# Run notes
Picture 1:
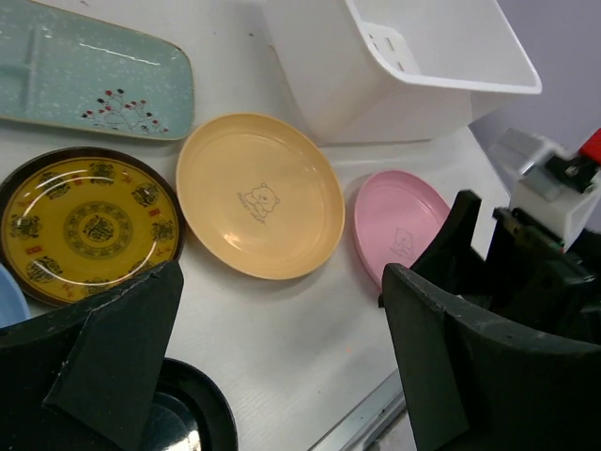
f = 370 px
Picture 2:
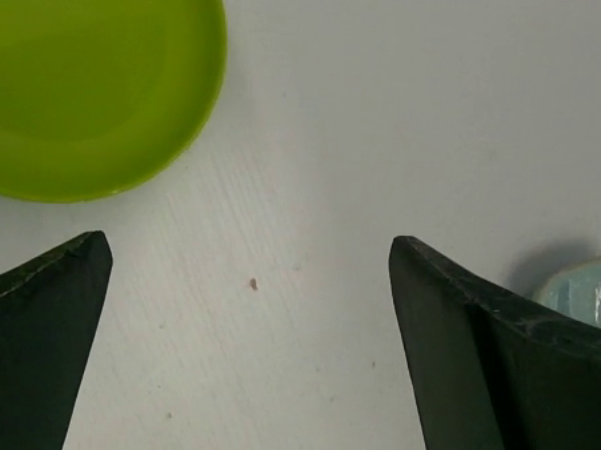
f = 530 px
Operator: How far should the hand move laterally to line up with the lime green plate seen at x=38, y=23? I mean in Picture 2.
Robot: 9.4 centimetres to the left
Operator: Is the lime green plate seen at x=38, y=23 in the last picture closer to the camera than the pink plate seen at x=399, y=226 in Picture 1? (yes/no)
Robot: Yes
